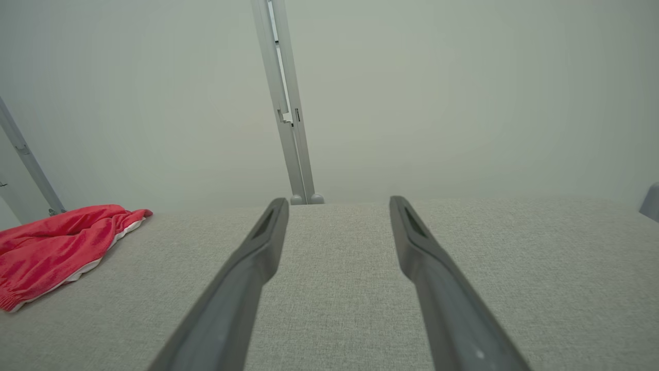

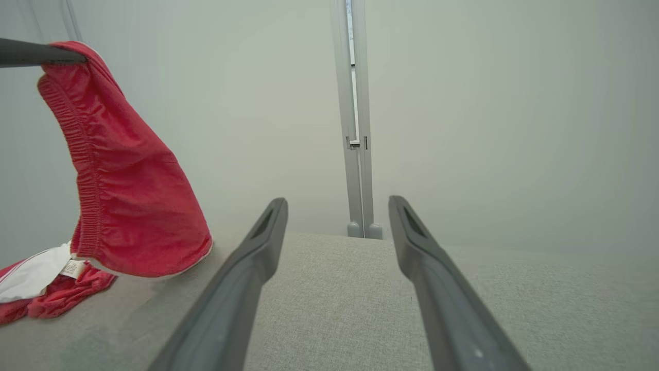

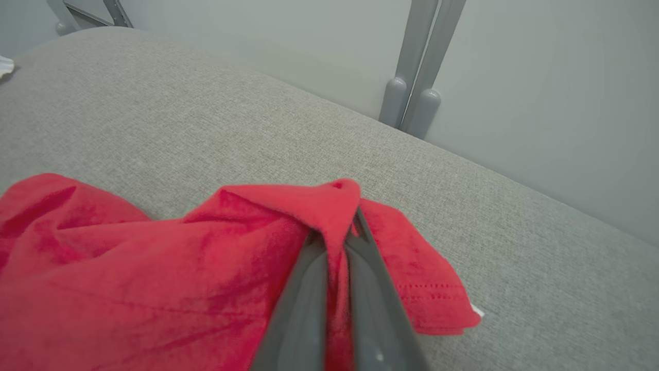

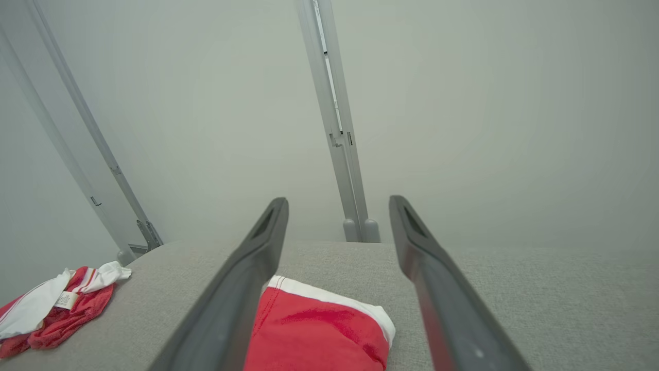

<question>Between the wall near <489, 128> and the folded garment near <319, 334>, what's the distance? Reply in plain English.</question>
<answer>The distance separating the wall near <489, 128> and the folded garment near <319, 334> is roughly 0.53 meters.</answer>
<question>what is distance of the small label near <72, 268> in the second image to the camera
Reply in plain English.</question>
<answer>From the lens, the small label near <72, 268> in the second image is about 0.38 meters away.</answer>
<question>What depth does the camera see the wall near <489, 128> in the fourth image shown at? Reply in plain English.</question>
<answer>The z-distance from the camera to the wall near <489, 128> in the fourth image shown is 0.54 meters.</answer>
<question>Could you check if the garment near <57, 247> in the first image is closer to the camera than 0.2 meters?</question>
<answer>nope</answer>
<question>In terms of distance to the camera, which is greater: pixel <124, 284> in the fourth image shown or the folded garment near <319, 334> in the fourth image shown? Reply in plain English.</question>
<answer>Of pixel <124, 284> in the fourth image shown and the folded garment near <319, 334> in the fourth image shown, the one with the larger depth is pixel <124, 284> in the fourth image shown.</answer>
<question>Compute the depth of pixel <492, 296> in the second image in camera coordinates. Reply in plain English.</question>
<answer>In camera coordinates, pixel <492, 296> in the second image has a depth of 0.30 meters.</answer>
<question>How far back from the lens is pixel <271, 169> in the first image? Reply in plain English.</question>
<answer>Relative to the camera, pixel <271, 169> in the first image sits at a depth of 0.78 meters.</answer>
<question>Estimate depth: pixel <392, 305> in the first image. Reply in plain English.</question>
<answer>The range from the camera to pixel <392, 305> in the first image is 0.25 meters.</answer>
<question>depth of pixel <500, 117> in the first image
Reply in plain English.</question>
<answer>The picture puts pixel <500, 117> in the first image at a depth of 0.62 meters.</answer>
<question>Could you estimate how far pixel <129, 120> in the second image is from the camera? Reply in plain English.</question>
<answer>In camera coordinates, pixel <129, 120> in the second image has a depth of 0.26 meters.</answer>
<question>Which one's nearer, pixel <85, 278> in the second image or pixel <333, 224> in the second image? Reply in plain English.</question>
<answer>Between pixel <85, 278> in the second image and pixel <333, 224> in the second image, the lens is nearest to pixel <85, 278> in the second image.</answer>
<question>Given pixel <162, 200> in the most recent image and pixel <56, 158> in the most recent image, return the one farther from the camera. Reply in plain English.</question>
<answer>Of pixel <162, 200> in the most recent image and pixel <56, 158> in the most recent image, the more distant from the viewpoint is pixel <162, 200> in the most recent image.</answer>
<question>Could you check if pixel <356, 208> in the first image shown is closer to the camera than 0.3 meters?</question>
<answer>nope</answer>
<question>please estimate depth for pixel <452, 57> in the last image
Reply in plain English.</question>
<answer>The depth at pixel <452, 57> in the last image is 0.51 meters.</answer>
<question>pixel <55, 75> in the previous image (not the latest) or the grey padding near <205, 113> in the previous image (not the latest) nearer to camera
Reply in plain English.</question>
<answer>Of pixel <55, 75> in the previous image (not the latest) and the grey padding near <205, 113> in the previous image (not the latest), the camera is closer to the grey padding near <205, 113> in the previous image (not the latest).</answer>
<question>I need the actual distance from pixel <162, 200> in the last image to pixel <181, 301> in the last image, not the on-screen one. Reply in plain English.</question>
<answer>Pixel <162, 200> in the last image and pixel <181, 301> in the last image are 0.84 meters apart.</answer>
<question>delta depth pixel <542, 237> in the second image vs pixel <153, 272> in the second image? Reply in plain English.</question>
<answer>Behind pixel <153, 272> in the second image, at a greater camera distance, sits pixel <542, 237> in the second image, by 0.30 meters.</answer>
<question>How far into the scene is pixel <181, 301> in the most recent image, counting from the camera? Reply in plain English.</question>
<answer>The camera sees pixel <181, 301> in the most recent image at a depth of 0.39 meters.</answer>
